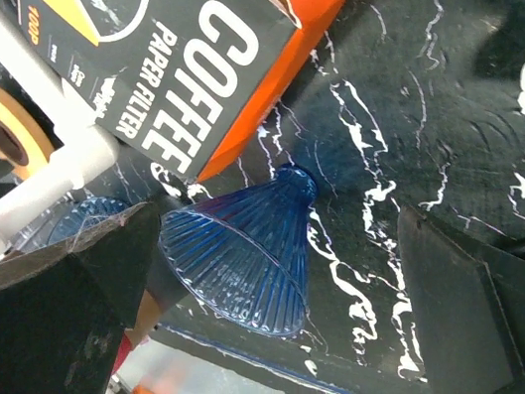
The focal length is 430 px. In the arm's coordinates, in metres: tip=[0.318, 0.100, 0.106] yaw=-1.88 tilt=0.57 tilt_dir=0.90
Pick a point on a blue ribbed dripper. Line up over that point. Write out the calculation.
Blue ribbed dripper: at (260, 241)
Going straight down, the gripper lands at: (376, 94)
Offset right in the picture ≈ -0.022 m
Offset up in the picture ≈ -0.048 m
Picture right, in the arm's axes = (cos(yaw), sin(yaw)) = (cos(-1.88), sin(-1.88)) = (-0.304, -0.953)
Picture up, in the arm's axes = (-sin(yaw), cos(yaw)) = (0.953, -0.304)
Move = offset right * picture right + offset up * picture up = -0.022 * (-0.304, -0.953) + (-0.048) * (0.953, -0.304) = (-0.039, 0.036) m
Goal = tip + move = (0.318, 0.100) + (-0.039, 0.036) = (0.279, 0.136) m
Distance to move = sqrt((-0.039)^2 + 0.036^2) = 0.053 m
Lined up before moving (within 0.02 m)? 0.053 >= 0.02, so no
